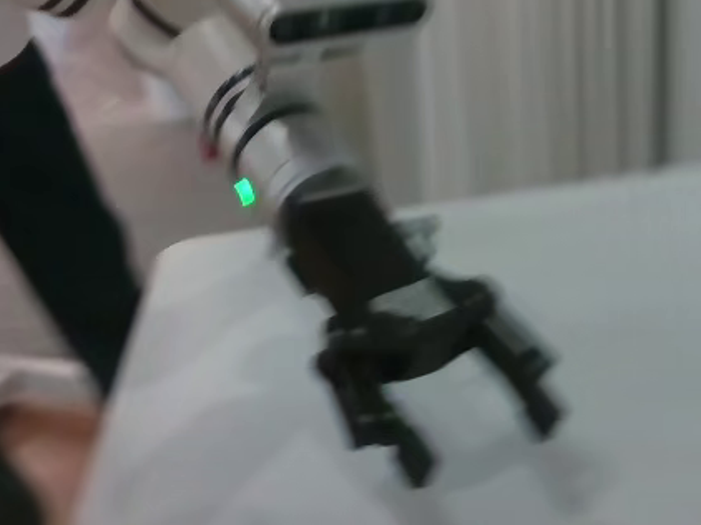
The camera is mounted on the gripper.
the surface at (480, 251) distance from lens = 71.8 cm
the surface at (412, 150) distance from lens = 213.8 cm
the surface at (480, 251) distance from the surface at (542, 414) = 29.0 cm
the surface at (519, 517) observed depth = 45.3 cm
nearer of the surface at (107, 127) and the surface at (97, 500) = the surface at (97, 500)
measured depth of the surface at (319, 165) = 49.8 cm
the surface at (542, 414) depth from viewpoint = 43.8 cm
